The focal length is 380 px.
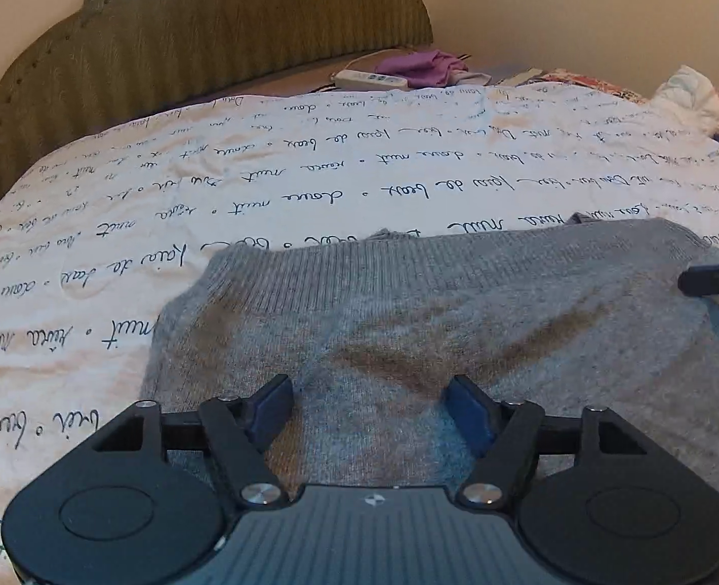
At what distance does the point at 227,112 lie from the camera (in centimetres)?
49.6

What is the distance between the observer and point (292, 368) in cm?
15.4

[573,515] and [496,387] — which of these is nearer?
[573,515]

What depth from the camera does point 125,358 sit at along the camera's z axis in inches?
7.00

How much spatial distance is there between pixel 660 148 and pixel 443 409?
57.4 centimetres

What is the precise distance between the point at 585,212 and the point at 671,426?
0.735 ft

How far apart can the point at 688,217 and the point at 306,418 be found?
41.4cm

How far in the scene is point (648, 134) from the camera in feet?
1.437

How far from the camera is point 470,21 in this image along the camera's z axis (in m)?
1.596

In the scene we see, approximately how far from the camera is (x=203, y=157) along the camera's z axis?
14.83 inches

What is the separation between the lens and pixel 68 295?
217 millimetres

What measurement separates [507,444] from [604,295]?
0.487ft

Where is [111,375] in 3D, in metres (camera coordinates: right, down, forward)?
(-0.135, 0.044, 0.169)

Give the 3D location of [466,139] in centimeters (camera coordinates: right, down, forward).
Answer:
(12.4, -17.9, 40.3)

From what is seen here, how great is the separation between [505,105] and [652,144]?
0.817 feet

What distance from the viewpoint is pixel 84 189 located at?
35.5 centimetres

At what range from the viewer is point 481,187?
12.33 inches

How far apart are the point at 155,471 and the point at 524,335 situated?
0.506 ft

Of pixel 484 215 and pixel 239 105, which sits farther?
pixel 239 105

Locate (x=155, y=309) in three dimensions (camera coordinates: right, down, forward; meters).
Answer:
(-0.124, 0.010, 0.207)

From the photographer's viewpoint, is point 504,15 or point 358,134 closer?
point 358,134

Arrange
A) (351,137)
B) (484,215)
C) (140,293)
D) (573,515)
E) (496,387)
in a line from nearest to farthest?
(573,515)
(496,387)
(140,293)
(484,215)
(351,137)

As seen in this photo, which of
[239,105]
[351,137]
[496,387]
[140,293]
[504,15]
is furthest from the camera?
[504,15]
